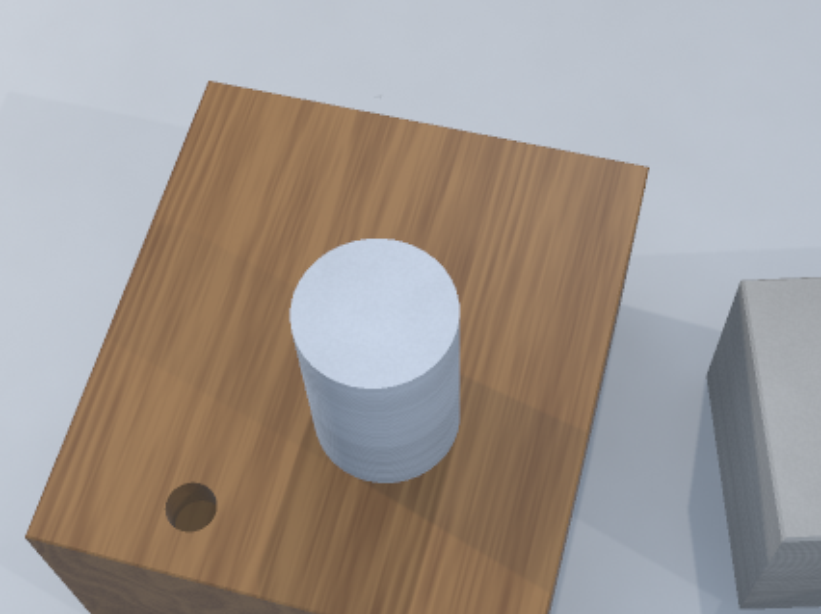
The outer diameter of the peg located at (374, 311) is 0.034 m.
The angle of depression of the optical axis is 62 deg.
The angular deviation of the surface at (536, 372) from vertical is 90 deg.
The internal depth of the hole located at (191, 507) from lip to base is 0.012 m.
